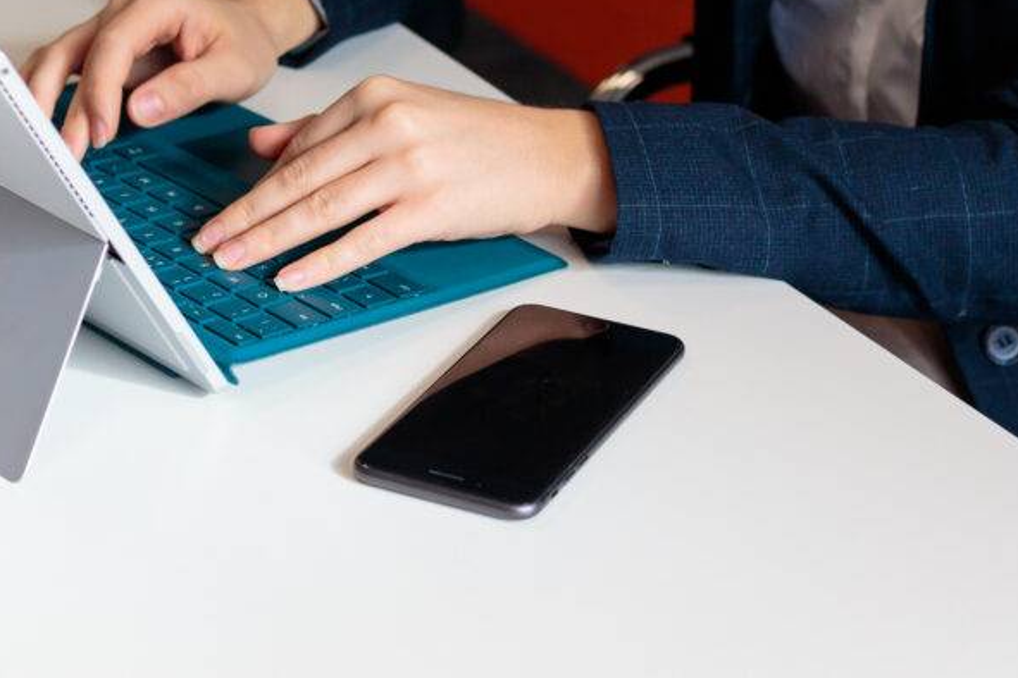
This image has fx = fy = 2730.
1. width of the black smartphone at (517, 412) (cm)?
6.5 cm
2. Whats the length of the black smartphone at (517, 412)
Measure in cm.
13.2 cm
